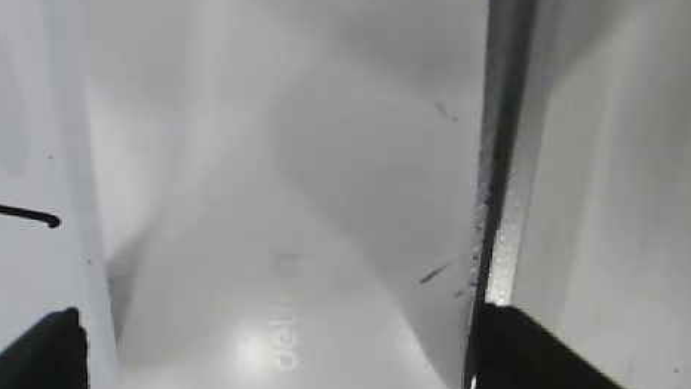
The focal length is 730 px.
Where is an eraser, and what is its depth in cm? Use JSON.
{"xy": [288, 202], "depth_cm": 11.3}
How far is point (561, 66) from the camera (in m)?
0.140
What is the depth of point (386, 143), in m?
0.108
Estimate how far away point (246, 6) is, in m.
0.105
